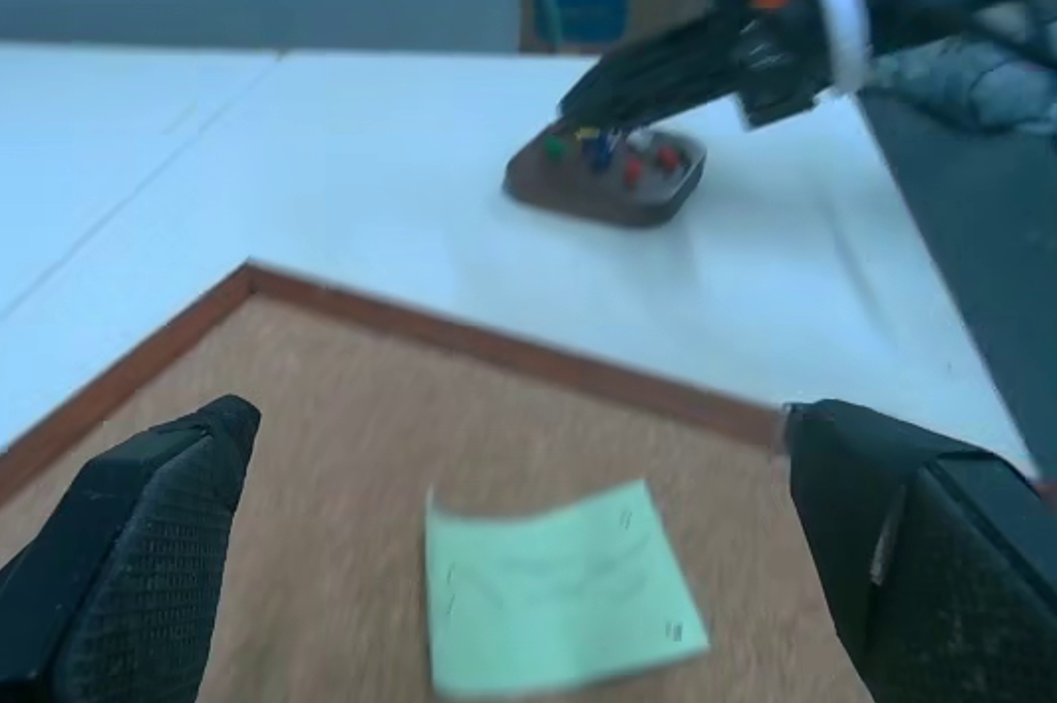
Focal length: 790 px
- Give me the signed offset of the pale green note from the camera along each of the axes x right, y down, z forward, in cm.
= 3.0, 6.0, 20.0
